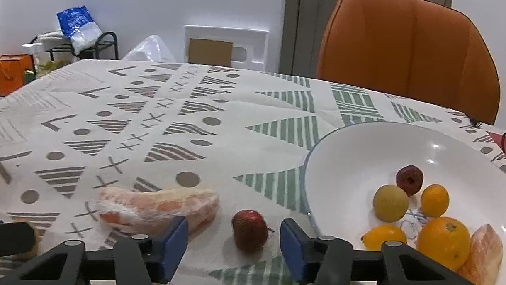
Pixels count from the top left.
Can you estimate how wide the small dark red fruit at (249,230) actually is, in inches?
0.9
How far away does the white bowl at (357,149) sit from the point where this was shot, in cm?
23.9
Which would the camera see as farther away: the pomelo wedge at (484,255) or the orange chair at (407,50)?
orange chair
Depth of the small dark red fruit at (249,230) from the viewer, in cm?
18.1
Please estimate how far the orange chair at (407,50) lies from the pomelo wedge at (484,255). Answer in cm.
59.7
